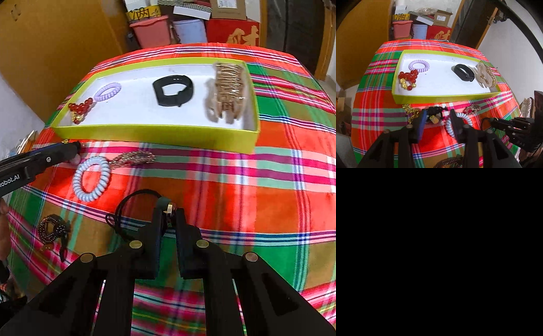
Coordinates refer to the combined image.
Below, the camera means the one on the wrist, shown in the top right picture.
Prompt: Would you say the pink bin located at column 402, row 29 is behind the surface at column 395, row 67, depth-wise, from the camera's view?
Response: yes

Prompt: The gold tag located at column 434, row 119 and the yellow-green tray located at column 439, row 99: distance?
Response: 3.7 cm

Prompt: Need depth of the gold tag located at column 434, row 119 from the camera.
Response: 12.5 cm

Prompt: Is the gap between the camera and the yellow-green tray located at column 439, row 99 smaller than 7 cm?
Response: no

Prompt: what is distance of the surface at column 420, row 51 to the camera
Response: 20.5 cm

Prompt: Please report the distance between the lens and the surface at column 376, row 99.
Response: 12.4 cm

